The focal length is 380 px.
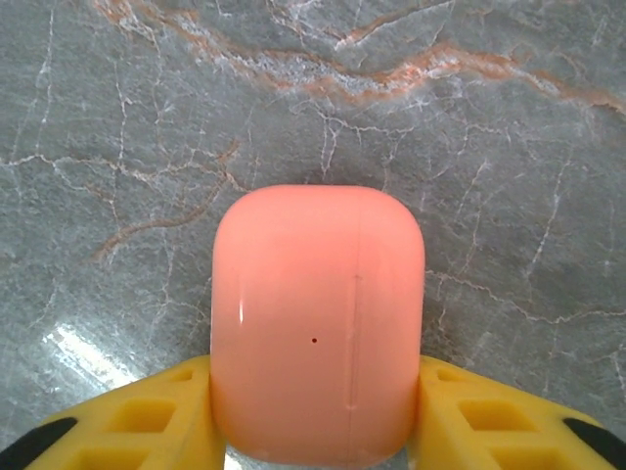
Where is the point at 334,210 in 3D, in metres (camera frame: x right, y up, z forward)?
(0.003, 0.004, 0.076)

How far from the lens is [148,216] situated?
0.094 meters

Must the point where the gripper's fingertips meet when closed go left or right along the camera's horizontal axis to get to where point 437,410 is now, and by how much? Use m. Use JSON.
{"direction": "right", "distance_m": 0.021}

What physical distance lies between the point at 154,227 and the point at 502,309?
88 mm

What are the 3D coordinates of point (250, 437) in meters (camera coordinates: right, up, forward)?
(-0.013, -0.040, 0.075)

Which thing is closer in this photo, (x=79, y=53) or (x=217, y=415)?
(x=217, y=415)

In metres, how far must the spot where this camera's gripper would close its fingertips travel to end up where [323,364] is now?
0.022

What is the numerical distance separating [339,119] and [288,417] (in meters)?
0.067

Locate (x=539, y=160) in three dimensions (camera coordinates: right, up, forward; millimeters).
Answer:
(54, 18, 93)

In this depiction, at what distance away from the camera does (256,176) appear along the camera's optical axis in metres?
0.093

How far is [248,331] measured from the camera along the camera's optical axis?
0.244 feet

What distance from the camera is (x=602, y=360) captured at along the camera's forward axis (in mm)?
95

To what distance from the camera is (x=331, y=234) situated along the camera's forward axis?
0.242ft

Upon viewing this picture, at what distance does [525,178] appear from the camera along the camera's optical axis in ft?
0.305

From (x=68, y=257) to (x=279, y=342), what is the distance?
0.060 m

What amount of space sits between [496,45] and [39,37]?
11.1 cm

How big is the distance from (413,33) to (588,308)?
0.080 m

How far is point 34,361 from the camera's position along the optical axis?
95mm

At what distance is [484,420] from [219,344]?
53mm

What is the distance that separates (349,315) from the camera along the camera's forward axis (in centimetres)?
7.4

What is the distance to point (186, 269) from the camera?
9.4cm

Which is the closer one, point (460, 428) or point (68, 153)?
point (460, 428)

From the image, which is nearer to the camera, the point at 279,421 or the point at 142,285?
the point at 279,421

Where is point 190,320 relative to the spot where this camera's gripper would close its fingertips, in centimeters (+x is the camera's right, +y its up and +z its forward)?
(-3.2, 1.3, 0.1)
